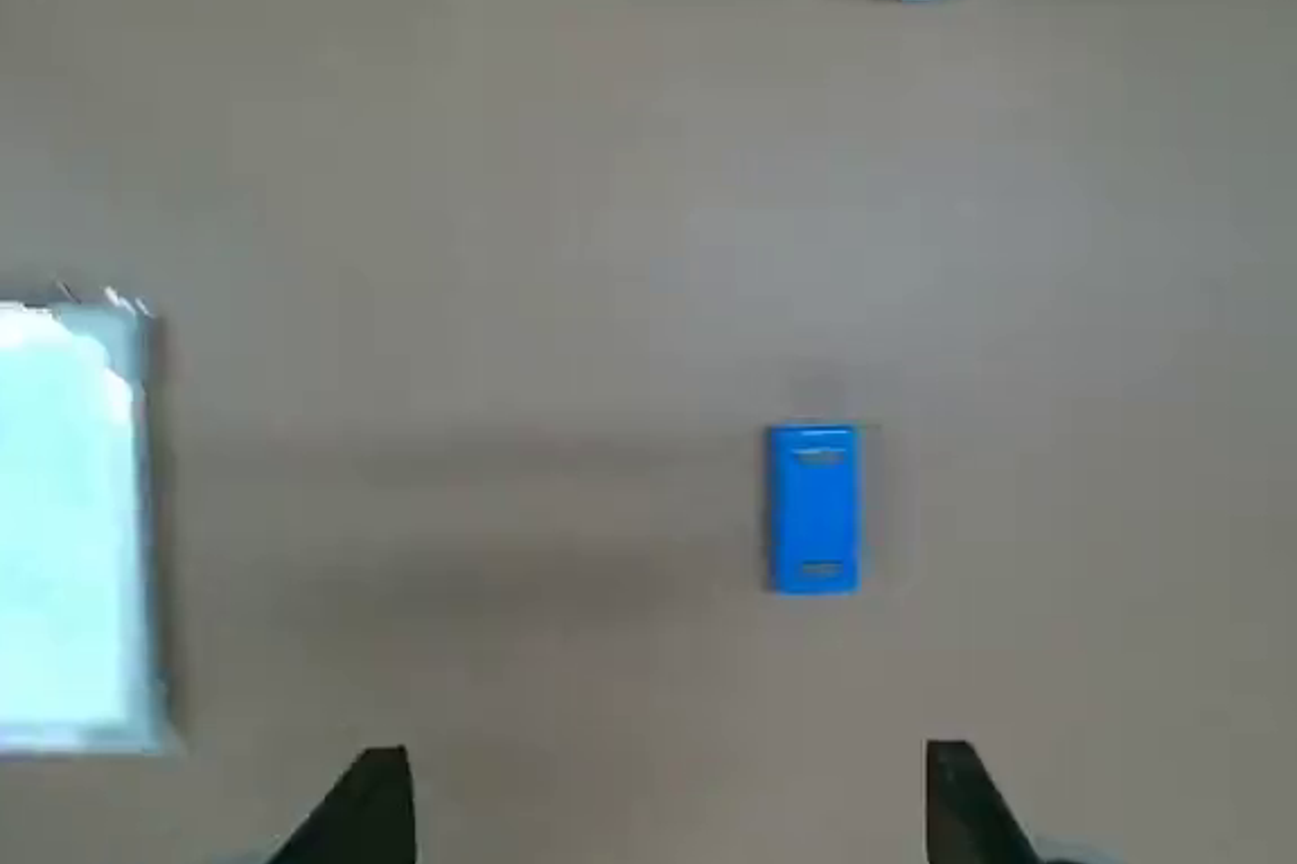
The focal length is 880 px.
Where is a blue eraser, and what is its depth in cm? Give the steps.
Pixel: (815, 508)
Opposite edges: (814, 425), (814, 594)
Span in the image = 594 - 425 = 169 px
Physical span: about 11.0 cm
Distance = focal length * physical span / span in the image = 880 * 11.0 / 169 = 57.3 cm
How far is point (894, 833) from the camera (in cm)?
61.8
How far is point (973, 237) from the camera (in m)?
0.569
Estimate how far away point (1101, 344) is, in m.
0.579
